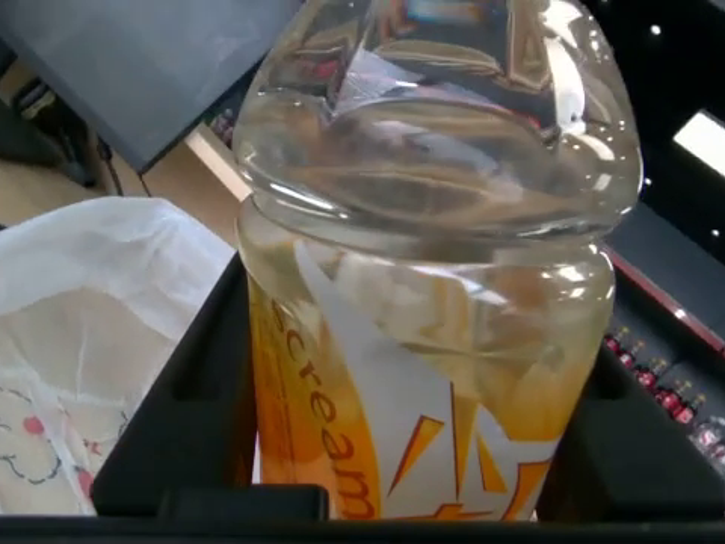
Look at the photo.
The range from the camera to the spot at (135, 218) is 38.6 cm.
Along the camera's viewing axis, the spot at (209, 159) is 55.2 cm out.
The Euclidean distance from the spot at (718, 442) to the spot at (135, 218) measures 188.6 cm.
